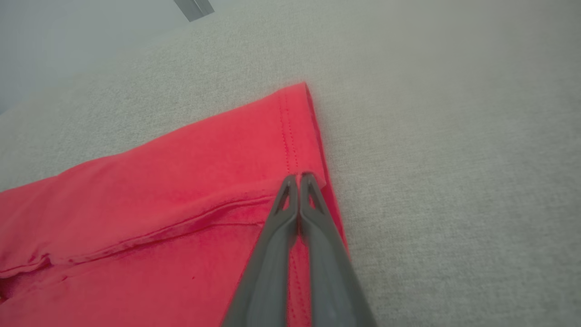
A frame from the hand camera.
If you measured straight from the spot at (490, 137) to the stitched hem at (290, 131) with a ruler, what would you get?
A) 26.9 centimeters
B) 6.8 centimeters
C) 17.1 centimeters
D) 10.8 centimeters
D
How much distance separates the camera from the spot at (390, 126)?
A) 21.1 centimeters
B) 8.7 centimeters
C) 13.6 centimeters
C
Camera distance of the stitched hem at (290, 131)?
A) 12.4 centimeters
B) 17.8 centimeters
A
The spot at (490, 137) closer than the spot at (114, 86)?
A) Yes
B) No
A
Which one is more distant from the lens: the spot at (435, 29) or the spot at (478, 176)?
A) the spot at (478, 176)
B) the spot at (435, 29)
B
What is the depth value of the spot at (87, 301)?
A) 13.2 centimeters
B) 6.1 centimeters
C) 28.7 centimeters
A
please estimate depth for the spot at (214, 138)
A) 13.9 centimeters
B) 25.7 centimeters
A
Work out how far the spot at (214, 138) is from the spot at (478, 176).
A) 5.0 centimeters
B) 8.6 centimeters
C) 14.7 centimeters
C
